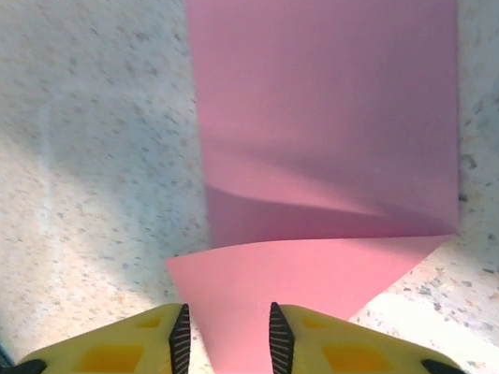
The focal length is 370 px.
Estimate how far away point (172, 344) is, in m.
0.074
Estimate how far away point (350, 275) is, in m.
0.129
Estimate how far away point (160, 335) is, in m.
0.072
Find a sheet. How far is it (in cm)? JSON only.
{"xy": [328, 98], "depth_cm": 12.4}
